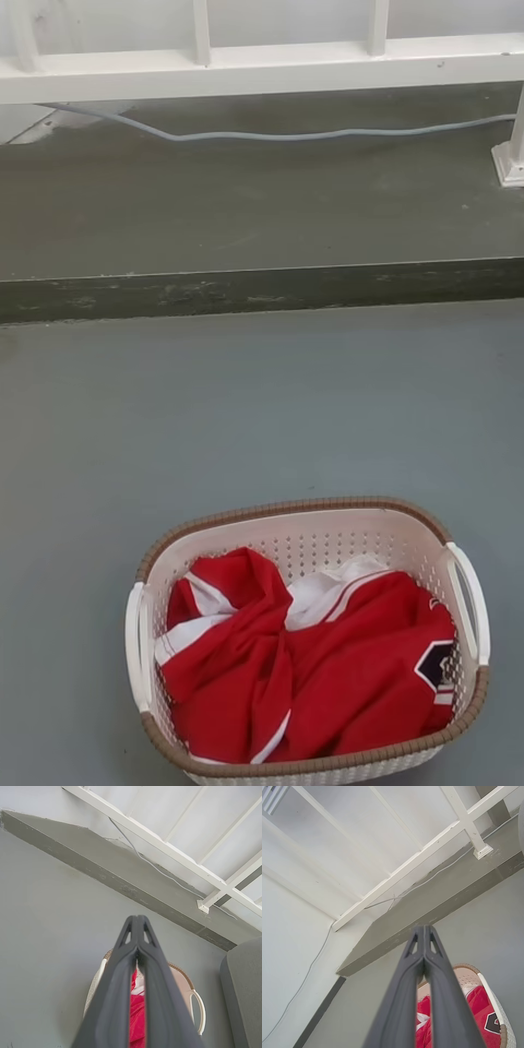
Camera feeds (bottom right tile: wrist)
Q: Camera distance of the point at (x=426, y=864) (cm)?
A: It's 98.7 centimeters away.
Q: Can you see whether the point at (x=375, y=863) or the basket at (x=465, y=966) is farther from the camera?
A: The more distant is the point at (x=375, y=863).
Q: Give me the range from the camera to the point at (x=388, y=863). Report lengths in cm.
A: Looks like 101.0 centimeters.
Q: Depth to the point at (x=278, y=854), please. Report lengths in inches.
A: Maybe 35.2 inches.
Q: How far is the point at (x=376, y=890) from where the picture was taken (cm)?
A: I'd say 87.3 centimeters.
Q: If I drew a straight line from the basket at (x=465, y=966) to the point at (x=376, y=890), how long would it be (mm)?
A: Best guess: 581 millimeters.
